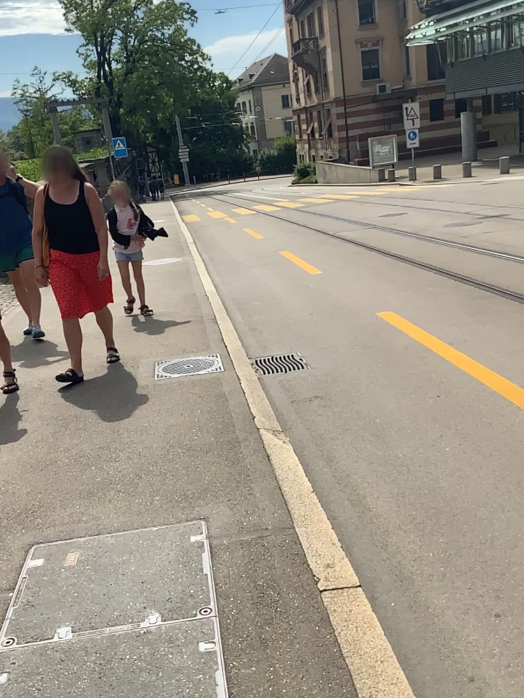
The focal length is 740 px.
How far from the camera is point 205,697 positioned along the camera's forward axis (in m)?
2.07

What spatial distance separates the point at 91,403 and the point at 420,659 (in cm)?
301

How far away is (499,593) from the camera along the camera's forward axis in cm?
253

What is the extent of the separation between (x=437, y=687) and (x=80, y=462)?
2.25 metres

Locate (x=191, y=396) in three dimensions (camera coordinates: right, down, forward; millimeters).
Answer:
(-456, 309, 4754)

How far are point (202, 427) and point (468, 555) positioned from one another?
1.84 metres

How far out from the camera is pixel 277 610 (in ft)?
7.99

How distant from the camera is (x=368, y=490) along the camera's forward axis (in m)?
3.42

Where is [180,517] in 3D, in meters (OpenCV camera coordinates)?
(-0.35, 0.73, 3.15)

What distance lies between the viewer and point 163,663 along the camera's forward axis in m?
2.23

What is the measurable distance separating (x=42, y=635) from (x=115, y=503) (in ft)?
3.09

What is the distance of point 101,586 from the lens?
2.67 meters

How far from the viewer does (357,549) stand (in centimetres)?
292

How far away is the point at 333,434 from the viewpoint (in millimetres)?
4079

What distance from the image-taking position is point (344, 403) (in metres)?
4.53

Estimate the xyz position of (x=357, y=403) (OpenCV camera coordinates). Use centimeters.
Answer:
(59, 34, 452)
